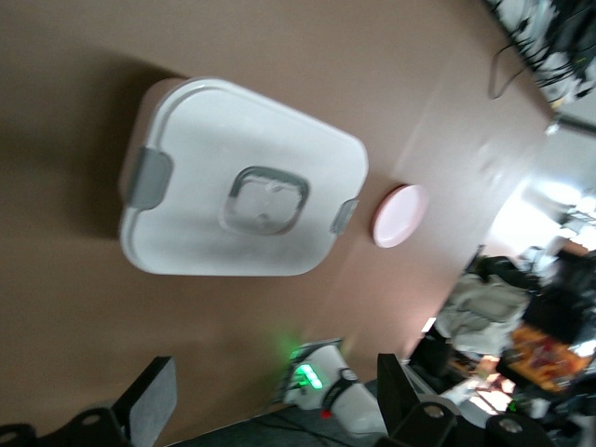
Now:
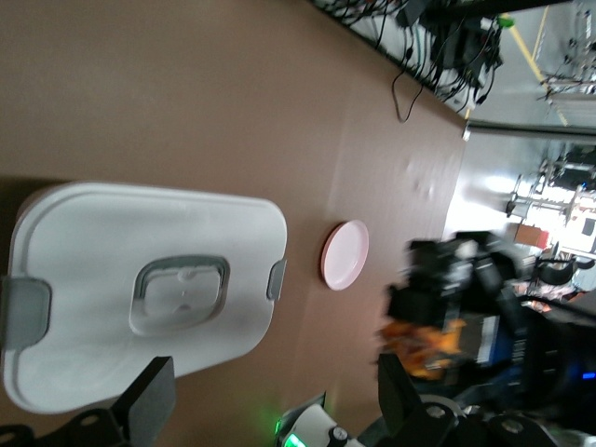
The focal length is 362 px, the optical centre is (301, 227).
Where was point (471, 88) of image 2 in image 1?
[577, 79]
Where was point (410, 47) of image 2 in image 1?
[526, 19]
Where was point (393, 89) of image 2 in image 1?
[494, 62]
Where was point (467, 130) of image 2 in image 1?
[554, 124]
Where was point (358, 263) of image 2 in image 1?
[408, 227]
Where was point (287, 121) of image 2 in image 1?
[385, 69]
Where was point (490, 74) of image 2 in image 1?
out of view
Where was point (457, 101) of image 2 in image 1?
[555, 90]
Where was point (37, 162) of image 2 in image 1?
[167, 54]
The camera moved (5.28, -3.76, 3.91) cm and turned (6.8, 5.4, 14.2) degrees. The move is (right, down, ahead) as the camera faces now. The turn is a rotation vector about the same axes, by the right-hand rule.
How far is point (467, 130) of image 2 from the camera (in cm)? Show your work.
In image 1: (554, 124)
Lens distortion: small
With the camera's turn undone = (554, 124) rotated by (-6.8, -5.4, -14.2) degrees = (475, 124)
Parallax in x = 475 - 467 = 8 px, too small to triangulate
Depth by eye ≈ 137.8 cm
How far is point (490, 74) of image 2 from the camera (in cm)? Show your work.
In image 1: out of view, so can't triangulate
Depth by eye ≈ 131.4 cm
